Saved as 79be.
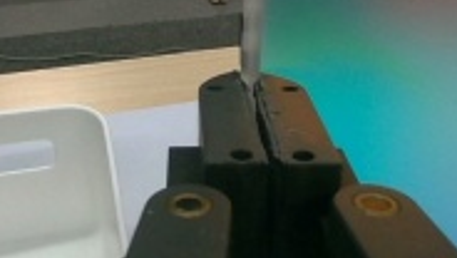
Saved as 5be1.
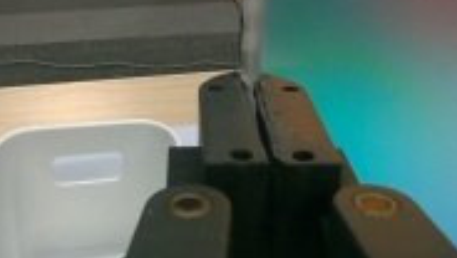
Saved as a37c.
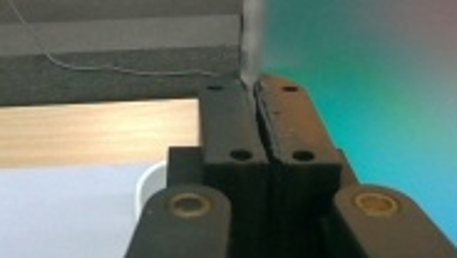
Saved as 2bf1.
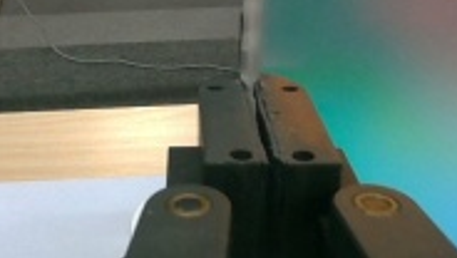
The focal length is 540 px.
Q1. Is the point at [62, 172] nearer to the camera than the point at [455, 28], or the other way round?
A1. The point at [455, 28].

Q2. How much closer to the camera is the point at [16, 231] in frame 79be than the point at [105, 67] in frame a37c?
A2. 134.3 cm.

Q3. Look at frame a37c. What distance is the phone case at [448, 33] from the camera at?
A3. Roughly 14.5 cm.

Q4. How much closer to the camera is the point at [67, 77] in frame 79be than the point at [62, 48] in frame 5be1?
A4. 121.2 cm.

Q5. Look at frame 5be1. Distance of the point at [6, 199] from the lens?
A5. Roughly 28.7 cm.

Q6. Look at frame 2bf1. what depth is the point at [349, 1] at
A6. Roughly 14.2 cm.

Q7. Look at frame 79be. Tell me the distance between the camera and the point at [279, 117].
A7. Roughly 9.1 cm.

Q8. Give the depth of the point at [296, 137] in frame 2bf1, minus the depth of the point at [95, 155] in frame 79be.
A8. -20.6 cm.

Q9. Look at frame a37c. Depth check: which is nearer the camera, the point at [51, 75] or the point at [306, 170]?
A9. The point at [306, 170].

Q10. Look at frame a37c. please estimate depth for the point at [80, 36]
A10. Roughly 179.9 cm.

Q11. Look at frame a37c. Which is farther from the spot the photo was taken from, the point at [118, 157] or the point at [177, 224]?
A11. The point at [118, 157].

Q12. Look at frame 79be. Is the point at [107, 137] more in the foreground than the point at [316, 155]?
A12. No.

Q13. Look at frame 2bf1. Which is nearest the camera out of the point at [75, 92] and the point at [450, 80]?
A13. The point at [450, 80].

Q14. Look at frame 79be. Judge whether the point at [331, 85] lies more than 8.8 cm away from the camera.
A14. Yes.

